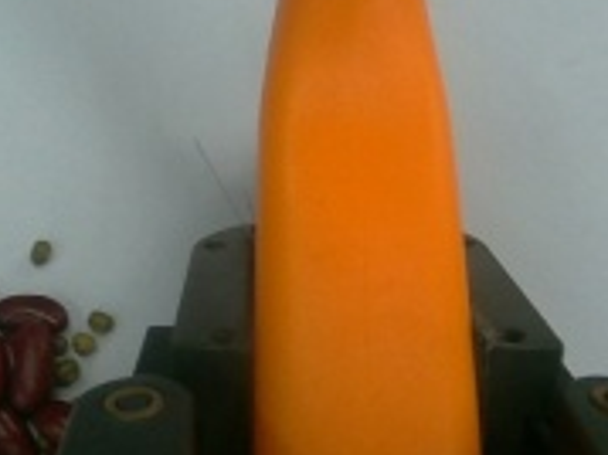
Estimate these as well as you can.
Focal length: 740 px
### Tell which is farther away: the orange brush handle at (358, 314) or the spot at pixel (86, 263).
the spot at pixel (86, 263)

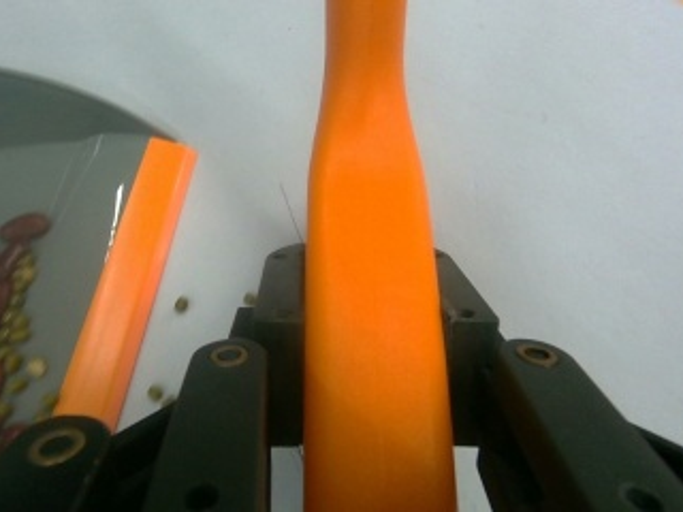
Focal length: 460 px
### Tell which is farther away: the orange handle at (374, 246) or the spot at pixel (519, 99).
the spot at pixel (519, 99)

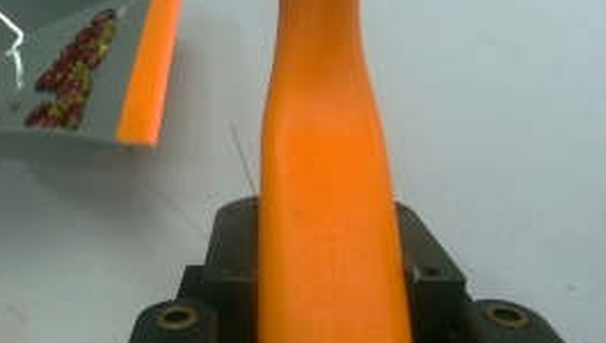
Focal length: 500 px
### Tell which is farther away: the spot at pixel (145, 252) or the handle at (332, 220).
the spot at pixel (145, 252)

